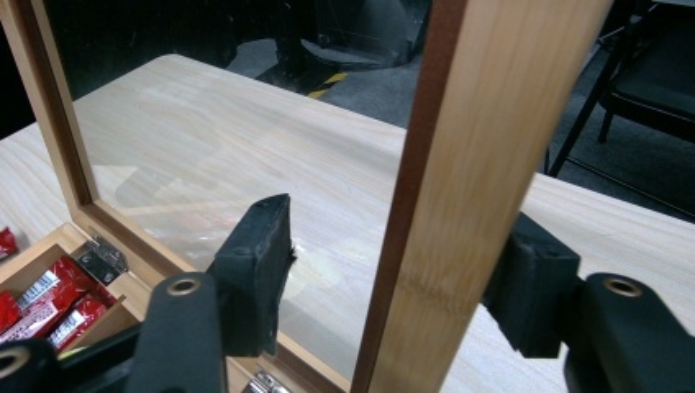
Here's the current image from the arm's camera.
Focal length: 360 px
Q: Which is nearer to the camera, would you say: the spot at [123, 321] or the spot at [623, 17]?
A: the spot at [123, 321]
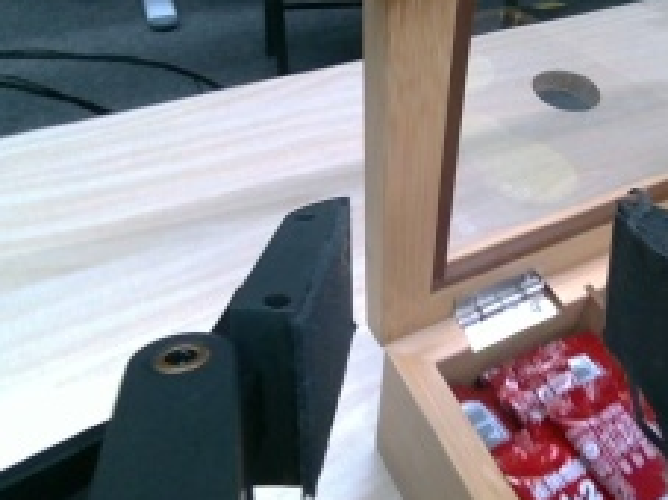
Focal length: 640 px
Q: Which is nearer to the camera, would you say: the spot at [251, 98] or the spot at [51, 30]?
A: the spot at [251, 98]
